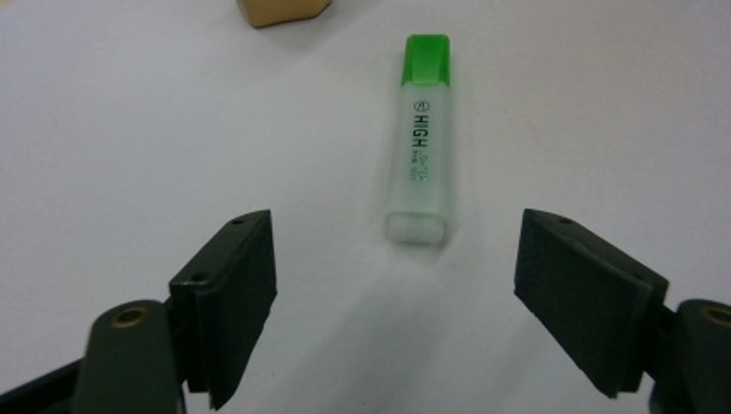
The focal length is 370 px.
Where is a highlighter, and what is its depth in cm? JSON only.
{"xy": [421, 144], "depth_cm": 16.9}
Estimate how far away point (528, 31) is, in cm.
22.1
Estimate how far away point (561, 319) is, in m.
0.084
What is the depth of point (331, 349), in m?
0.137
